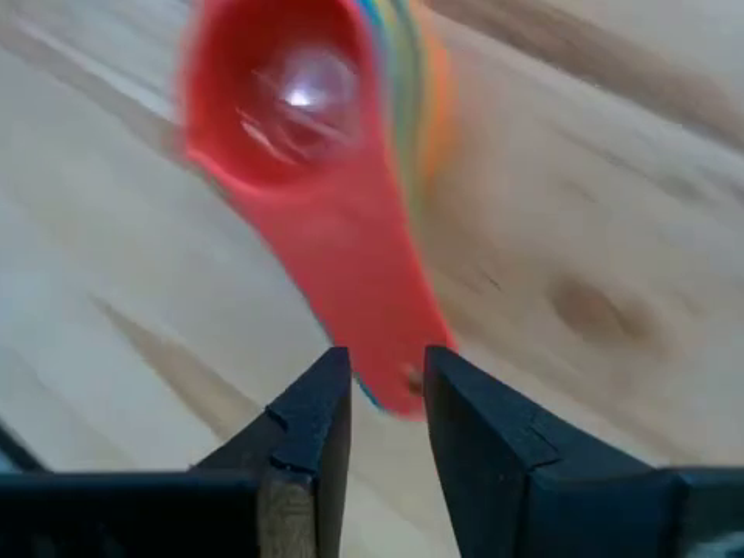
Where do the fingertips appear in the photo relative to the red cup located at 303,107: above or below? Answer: Below.
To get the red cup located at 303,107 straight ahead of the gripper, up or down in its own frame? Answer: Up.
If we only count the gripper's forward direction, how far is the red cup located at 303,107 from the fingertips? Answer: About 59 mm.
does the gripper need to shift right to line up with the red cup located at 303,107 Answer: No.
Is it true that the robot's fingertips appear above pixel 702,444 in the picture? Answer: Yes.
